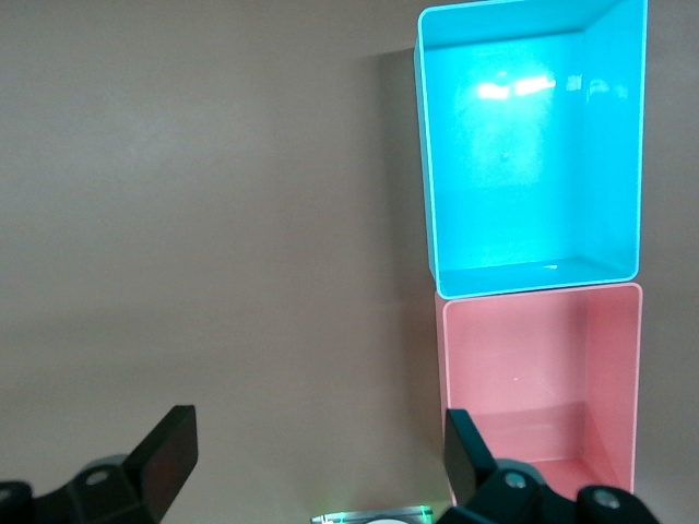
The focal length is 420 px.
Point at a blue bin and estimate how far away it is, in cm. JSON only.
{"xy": [530, 84], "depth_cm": 55.0}
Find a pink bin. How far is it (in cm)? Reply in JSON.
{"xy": [540, 365], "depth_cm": 62.6}
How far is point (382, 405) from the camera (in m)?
0.639
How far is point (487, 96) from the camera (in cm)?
55.3
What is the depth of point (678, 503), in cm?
66.9
